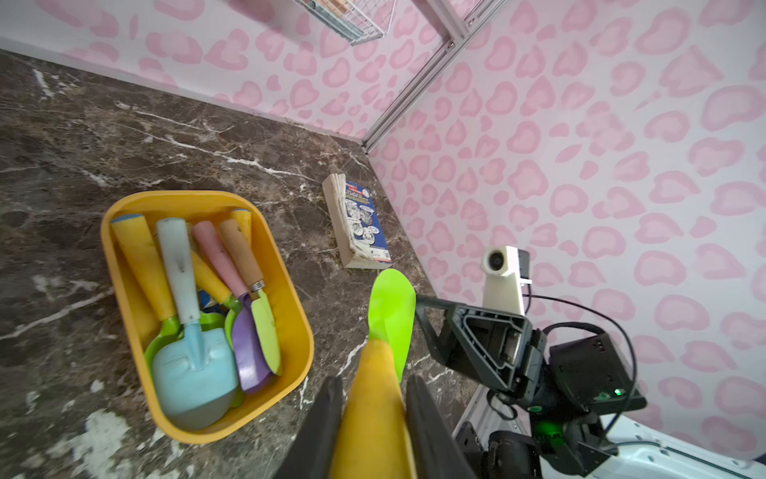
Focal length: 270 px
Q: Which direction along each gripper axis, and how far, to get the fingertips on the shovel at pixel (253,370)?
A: Go 133 mm left, 168 mm down and 142 mm forward.
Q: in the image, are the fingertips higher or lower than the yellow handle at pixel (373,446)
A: The fingertips are higher in the image.
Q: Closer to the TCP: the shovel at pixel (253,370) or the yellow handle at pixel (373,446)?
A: That's the yellow handle.
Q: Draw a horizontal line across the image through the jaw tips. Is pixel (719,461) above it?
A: No.
